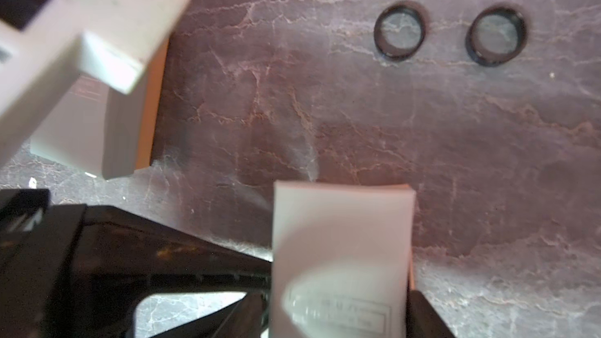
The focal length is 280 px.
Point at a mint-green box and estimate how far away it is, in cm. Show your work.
Position in the image: (340, 295)
Endpoints: (271, 291), (407, 297)
Size in the image = √((407 − 271)² + (297 − 291)²) = 136 px
True size ≈ 4.6 cm
Depth = focal length × true size ÷ size in the image = 280 × 4.6 ÷ 136 = 9.5 cm
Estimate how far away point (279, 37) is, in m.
0.144
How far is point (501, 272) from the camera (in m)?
0.128
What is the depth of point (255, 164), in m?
0.150
